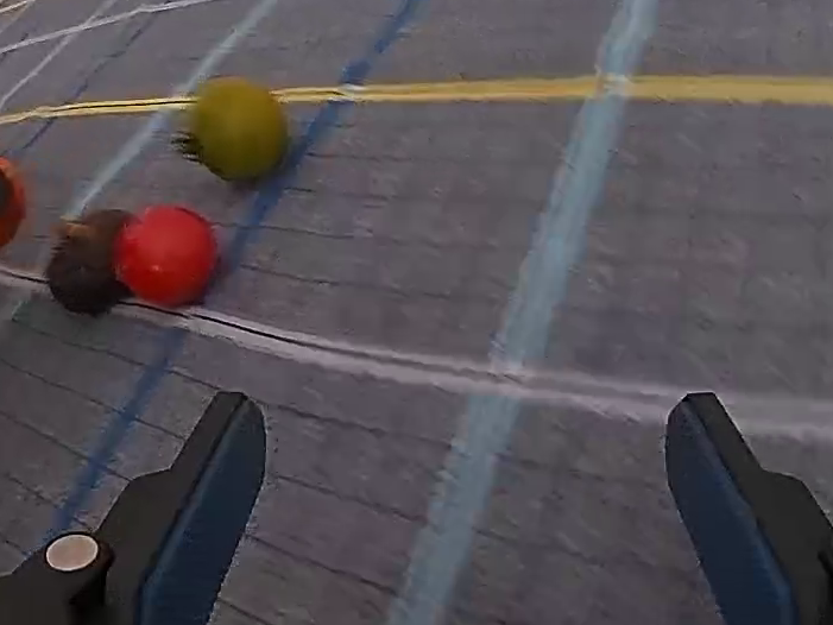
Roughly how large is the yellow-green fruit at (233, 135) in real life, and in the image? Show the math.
Real span ≈ 3.4 cm
Endpoints: (215, 173), (259, 85)
Apparent span = √((259 − 215)² + (173 − 85)²) = 98 px
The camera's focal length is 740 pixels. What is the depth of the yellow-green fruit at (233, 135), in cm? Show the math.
Depth = focal length × real span / apparent span = 740 × 3.4 / 98 = 25.7 cm
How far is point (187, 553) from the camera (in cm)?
7.6
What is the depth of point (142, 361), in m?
0.204
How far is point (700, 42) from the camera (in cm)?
23.5
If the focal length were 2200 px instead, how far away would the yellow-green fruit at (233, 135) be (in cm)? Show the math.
Depth = focal length × real span / apparent span = 2200 × 3.4 / 98 = 76.3 cm
